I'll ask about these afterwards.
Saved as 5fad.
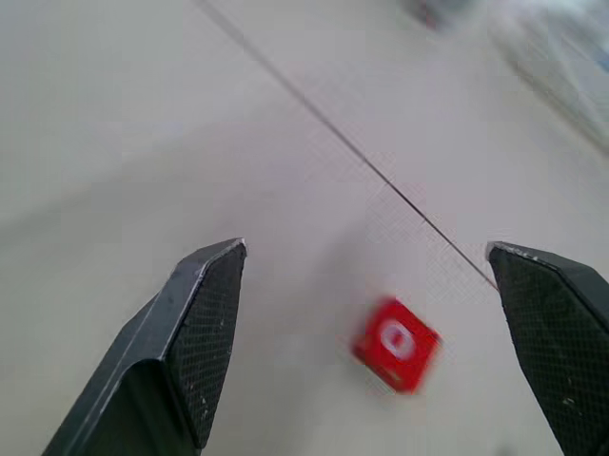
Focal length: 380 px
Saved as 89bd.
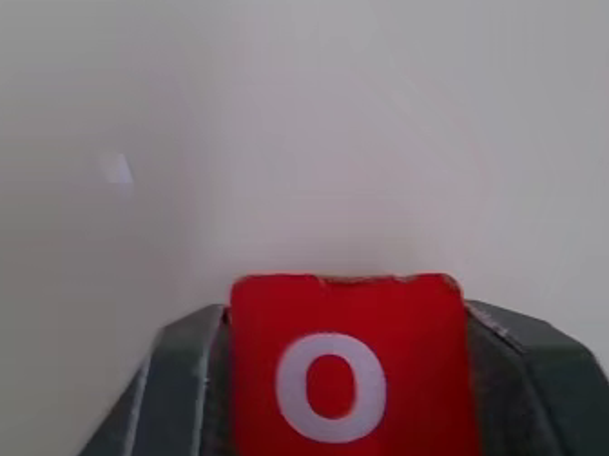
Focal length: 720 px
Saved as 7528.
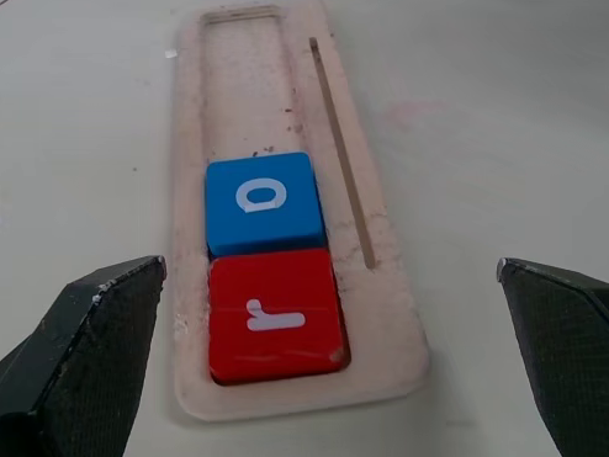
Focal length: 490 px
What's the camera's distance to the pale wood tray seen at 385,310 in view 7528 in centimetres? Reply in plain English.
Estimated at 11.1cm.
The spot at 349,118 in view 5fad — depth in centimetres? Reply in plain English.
The spot at 349,118 in view 5fad sits about 21.0cm away.
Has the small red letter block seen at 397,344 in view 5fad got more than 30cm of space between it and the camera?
no
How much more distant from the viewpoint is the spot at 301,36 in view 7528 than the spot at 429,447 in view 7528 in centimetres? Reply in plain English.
My estimate is 7.8cm.
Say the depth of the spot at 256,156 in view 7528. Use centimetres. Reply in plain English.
I'd estimate 13.8cm.
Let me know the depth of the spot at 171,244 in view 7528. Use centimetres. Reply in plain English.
12.1cm, roughly.
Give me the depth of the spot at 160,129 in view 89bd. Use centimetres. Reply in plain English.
About 11.9cm.
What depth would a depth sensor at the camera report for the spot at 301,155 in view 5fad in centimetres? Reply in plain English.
18.7cm from the camera.
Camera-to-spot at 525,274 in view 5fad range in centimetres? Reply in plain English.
Depth: 8.1cm.
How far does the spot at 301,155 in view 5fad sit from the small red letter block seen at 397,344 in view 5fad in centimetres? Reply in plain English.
About 9.9cm, straight-line.
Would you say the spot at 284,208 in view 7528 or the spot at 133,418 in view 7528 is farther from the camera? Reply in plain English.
Looks like the spot at 284,208 in view 7528.
